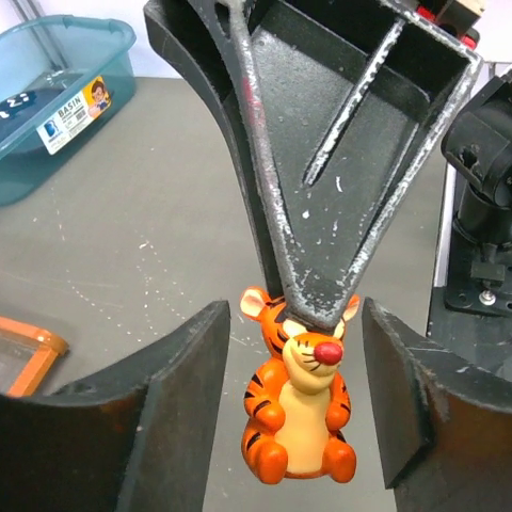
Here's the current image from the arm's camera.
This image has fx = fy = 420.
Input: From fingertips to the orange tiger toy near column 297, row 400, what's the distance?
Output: Estimated at 0.049 meters.
